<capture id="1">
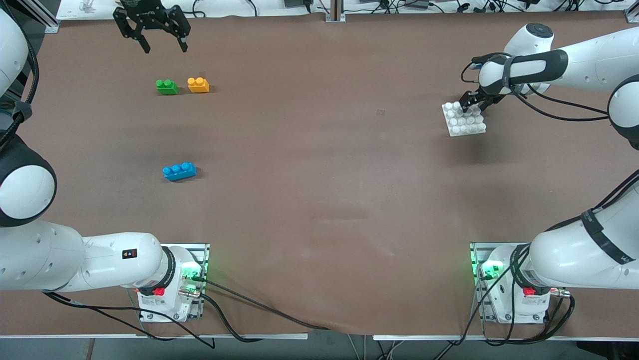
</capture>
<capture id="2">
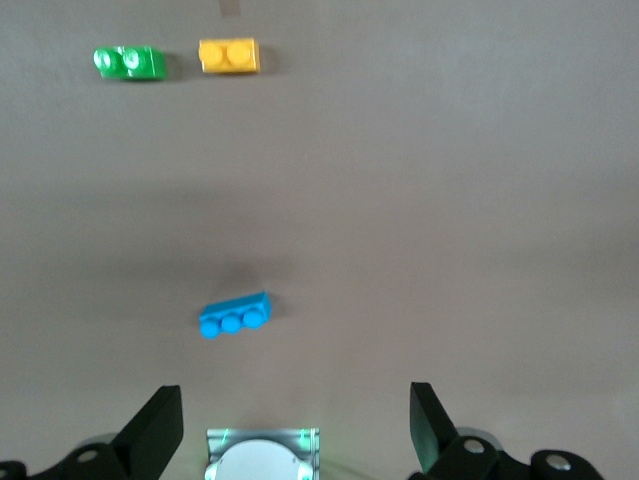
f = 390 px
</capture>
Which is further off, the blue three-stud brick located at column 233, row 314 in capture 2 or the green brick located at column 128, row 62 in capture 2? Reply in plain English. Between the blue three-stud brick located at column 233, row 314 in capture 2 and the green brick located at column 128, row 62 in capture 2, the greater distance from the camera belongs to the blue three-stud brick.
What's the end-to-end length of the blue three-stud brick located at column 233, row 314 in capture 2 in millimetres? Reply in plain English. Along its longest axis, the blue three-stud brick located at column 233, row 314 in capture 2 measures 102 mm.
